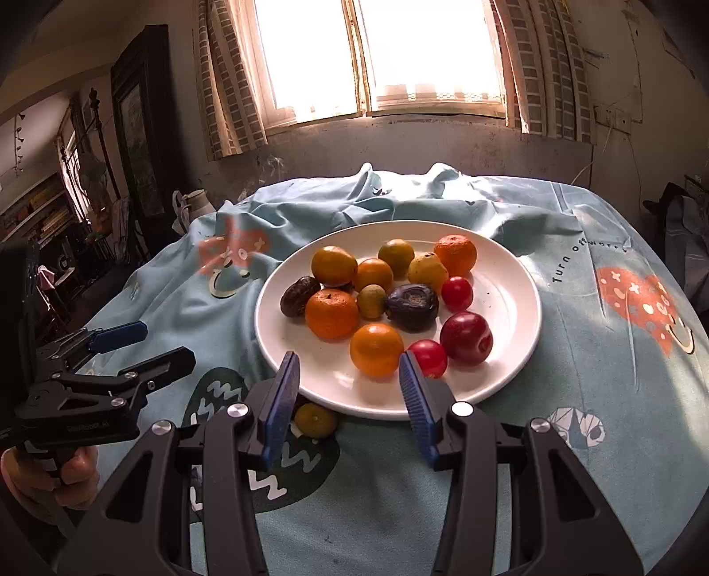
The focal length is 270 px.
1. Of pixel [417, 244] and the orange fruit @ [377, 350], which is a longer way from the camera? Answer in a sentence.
That's pixel [417, 244].
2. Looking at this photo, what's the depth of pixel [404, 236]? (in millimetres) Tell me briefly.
About 324 mm from the camera.
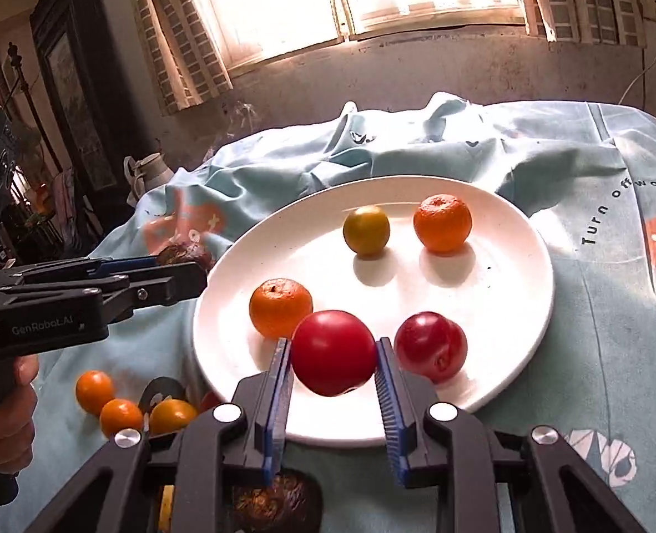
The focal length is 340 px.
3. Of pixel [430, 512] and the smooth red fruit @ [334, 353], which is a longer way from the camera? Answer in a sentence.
That's pixel [430, 512].
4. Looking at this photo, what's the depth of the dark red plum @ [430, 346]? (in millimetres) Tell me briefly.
About 161 mm from the camera.
